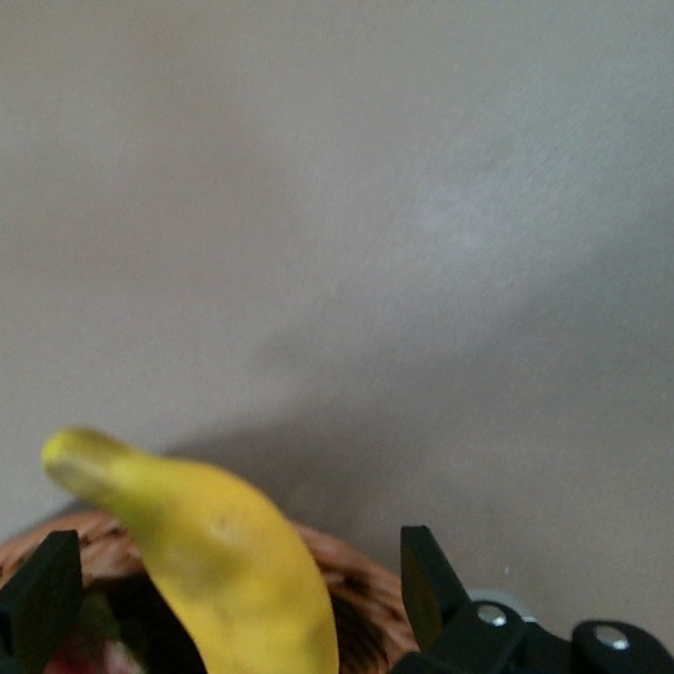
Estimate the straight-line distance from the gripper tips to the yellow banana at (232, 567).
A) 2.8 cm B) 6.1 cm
A
